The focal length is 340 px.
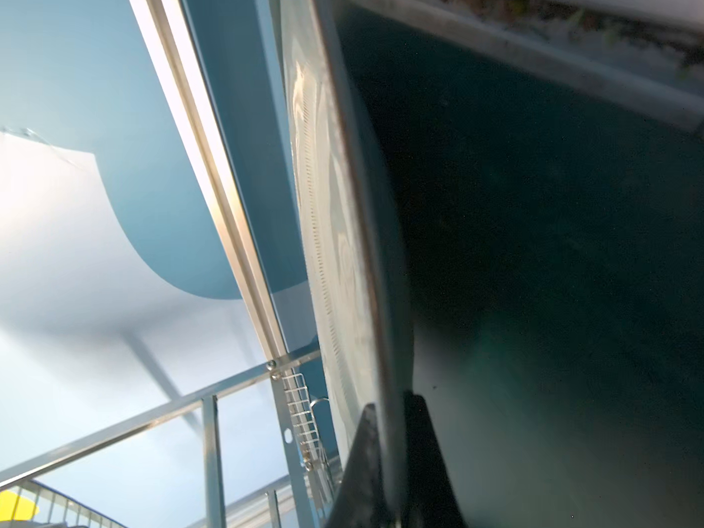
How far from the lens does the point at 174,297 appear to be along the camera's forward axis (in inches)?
17.95

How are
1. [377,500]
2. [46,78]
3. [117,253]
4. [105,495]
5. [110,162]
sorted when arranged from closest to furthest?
[377,500] < [46,78] < [110,162] < [117,253] < [105,495]

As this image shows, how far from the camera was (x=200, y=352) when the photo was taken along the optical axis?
542 millimetres

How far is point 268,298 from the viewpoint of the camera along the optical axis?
0.442 metres

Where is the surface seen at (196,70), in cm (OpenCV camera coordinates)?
(-12.0, -14.2, 26.3)

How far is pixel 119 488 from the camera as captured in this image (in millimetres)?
705

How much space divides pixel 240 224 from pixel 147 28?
0.566ft

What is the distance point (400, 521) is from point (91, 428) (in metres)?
0.672

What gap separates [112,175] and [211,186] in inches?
3.89

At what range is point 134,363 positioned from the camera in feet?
1.689

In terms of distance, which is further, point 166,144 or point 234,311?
point 234,311

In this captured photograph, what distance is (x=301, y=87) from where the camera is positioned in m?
0.152

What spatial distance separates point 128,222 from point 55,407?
31.9cm

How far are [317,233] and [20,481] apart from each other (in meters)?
0.356

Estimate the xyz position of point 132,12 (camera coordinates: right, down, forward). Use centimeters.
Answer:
(-16.9, -18.3, 26.1)

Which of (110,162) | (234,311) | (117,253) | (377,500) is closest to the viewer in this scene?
(377,500)

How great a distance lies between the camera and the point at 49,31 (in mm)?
255

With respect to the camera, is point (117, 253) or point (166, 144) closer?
point (166, 144)

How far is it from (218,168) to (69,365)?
1.146 feet

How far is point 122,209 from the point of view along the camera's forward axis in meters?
0.361

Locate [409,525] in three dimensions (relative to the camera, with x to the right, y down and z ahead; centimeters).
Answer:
(1.1, 4.4, 6.5)

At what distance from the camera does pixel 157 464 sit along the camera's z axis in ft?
2.307

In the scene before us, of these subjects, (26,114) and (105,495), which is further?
(105,495)
